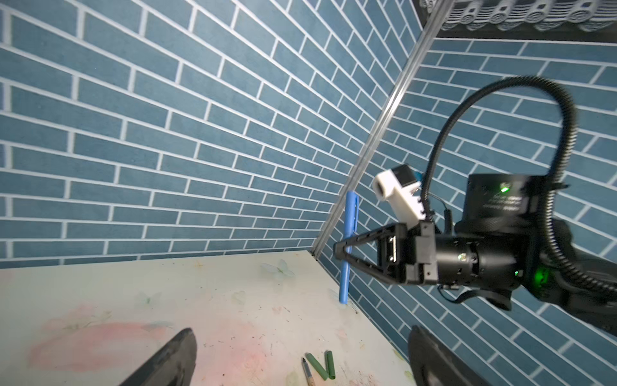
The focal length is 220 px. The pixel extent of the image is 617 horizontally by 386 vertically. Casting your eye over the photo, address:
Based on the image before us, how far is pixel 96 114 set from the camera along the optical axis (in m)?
0.34

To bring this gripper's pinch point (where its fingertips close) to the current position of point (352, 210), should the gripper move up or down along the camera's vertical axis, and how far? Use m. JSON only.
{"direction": "up", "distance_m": 0.046}

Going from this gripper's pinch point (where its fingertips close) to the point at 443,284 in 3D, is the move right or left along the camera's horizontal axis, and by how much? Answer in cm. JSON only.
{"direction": "right", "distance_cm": 15.1}

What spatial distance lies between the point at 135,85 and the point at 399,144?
727mm

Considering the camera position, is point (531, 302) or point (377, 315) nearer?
point (531, 302)

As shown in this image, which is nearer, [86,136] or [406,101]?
[86,136]

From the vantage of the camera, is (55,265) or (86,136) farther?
(55,265)

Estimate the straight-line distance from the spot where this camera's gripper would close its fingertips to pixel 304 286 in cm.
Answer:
62.7

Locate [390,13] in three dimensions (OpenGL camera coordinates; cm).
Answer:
(24.6, 49.6, -59.4)

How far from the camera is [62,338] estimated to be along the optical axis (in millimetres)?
323

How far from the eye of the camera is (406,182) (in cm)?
25.6

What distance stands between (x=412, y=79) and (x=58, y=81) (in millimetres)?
869

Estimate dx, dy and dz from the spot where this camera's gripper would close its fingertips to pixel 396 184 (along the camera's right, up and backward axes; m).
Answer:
(0.114, 0.075, -0.163)

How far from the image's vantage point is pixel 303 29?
1.552 ft

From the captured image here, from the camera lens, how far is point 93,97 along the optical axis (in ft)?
1.08

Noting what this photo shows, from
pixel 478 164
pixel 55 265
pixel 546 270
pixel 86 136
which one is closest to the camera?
pixel 546 270

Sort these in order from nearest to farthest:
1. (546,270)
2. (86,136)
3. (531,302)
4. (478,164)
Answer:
(546,270) → (86,136) → (531,302) → (478,164)

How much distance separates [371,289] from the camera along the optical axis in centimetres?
77.3

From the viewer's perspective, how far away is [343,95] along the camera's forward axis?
637 mm

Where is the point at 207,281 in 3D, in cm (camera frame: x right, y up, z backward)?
(-23.2, -17.3, -53.7)

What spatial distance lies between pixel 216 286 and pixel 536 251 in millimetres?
567

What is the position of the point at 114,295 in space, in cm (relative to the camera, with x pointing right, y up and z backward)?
(-35.5, -15.6, -40.9)

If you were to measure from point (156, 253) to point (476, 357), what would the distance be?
0.84 m

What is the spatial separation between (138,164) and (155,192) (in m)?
0.07

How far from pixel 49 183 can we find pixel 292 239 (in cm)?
63.7

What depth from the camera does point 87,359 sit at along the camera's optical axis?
0.32 metres

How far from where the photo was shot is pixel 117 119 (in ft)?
1.18
